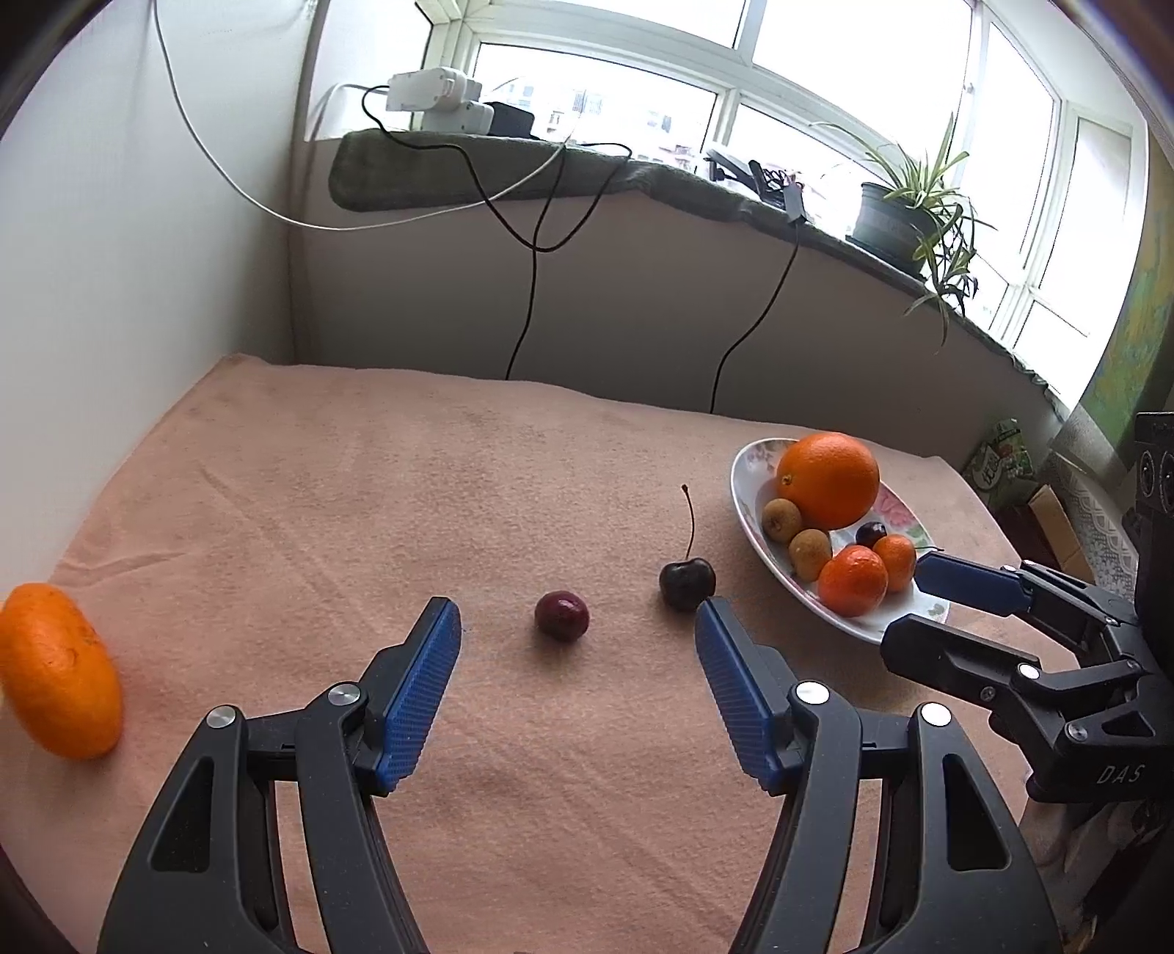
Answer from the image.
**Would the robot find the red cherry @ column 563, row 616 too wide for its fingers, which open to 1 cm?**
Yes.

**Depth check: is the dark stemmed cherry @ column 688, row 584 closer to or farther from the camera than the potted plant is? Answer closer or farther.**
Closer.

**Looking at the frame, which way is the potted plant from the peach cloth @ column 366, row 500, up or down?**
Up.

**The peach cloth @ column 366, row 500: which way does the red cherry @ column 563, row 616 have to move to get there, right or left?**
Left.

